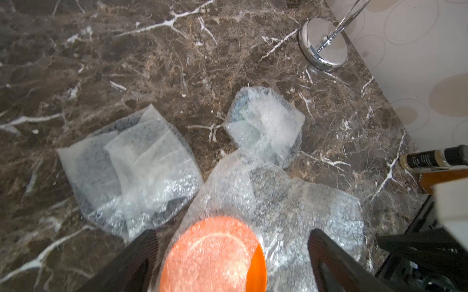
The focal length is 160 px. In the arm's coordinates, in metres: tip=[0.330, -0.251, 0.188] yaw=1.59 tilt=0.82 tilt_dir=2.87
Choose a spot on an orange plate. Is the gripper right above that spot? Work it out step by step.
Orange plate: pixel (215, 260)
Where the gripper would land: (199, 216)
Gap right in the image ≈ 0.026 m
Gap up in the image ≈ -0.057 m
Image right, in the arm's axes = (cos(yaw), sin(yaw)) = (cos(1.59), sin(1.59)) = (-0.019, 1.000)
Image up, in the arm's axes = (-sin(yaw), cos(yaw)) = (-1.000, -0.019)
Move = gap right · image right + gap up · image up = 0.026 · (-0.019, 1.000) + (-0.057) · (-1.000, -0.019) = (0.057, 0.027) m
Goal = tip + move = (0.330, -0.251) + (0.057, 0.027) = (0.387, -0.224) m
Distance to move = √(0.057² + 0.027²) = 0.063 m
Lined up (within 0.02 m)? 0.063 ≥ 0.02, so no
